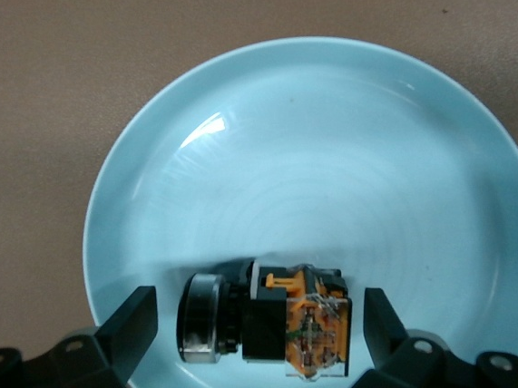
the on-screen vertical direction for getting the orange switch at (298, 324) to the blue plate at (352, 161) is up
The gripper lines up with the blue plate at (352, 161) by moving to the right.
